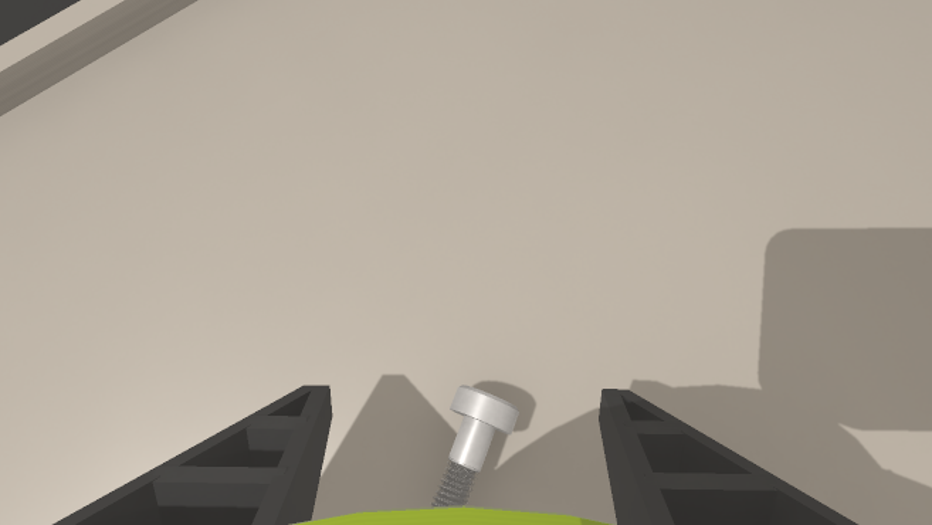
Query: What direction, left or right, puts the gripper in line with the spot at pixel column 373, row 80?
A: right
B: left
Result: B
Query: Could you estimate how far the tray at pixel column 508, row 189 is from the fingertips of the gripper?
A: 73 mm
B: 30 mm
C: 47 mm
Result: C
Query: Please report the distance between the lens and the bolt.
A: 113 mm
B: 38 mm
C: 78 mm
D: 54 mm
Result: A
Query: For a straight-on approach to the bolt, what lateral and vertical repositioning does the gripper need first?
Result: right: 1 mm and down: 9 mm
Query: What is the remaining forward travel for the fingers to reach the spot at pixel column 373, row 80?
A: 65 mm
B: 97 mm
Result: A
